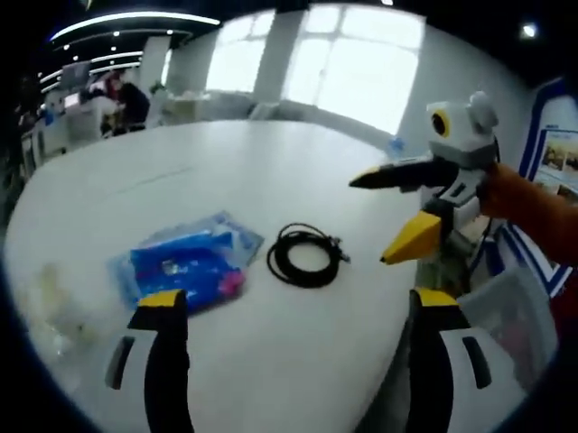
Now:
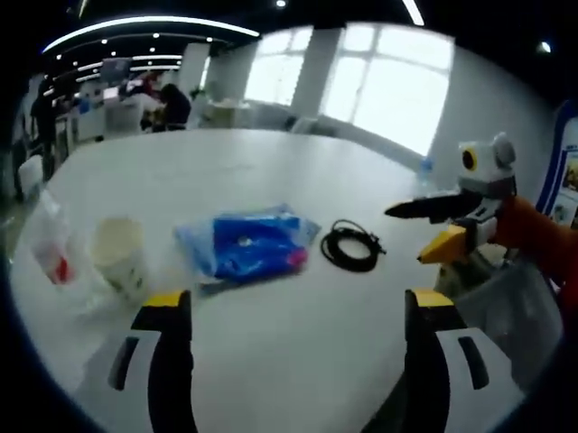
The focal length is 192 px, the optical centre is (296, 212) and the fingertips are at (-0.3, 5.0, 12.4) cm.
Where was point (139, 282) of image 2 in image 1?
[81, 326]
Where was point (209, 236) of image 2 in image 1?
[134, 268]
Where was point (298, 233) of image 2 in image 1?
[232, 251]
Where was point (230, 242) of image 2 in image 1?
[157, 271]
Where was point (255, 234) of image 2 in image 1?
[182, 258]
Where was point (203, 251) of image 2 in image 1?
[132, 285]
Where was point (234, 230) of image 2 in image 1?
[157, 258]
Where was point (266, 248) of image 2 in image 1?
[195, 275]
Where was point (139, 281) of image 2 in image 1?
[81, 325]
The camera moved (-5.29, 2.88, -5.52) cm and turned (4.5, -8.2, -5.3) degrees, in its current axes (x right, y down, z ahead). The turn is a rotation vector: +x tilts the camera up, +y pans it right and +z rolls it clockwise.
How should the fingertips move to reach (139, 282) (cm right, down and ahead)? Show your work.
Match in image 1: (81, 326)
Lens distortion: too large to triangulate
Estimated depth ≈ 13.5 cm
Right of the camera ≈ -15.9 cm
Down from the camera ≈ 7.1 cm
Offset = (right, down, depth) - fingertips = (-15.9, 7.1, 13.5) - (-0.3, 5.0, 12.4) = (-15.6, 2.1, 1.1) cm
Would the fingertips close on that exact spot? no
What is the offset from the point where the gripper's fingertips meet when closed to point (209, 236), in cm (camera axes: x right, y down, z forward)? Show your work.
Match in image 1: (134, 268)
Lens distortion: too large to triangulate
Estimated depth ≈ 22.2 cm
Right of the camera ≈ -10.8 cm
Down from the camera ≈ 3.1 cm
Offset = (right, down, depth) - fingertips = (-10.8, 3.1, 22.2) - (-0.3, 5.0, 12.4) = (-10.5, -1.9, 9.8) cm
Would the fingertips close on that exact spot? no
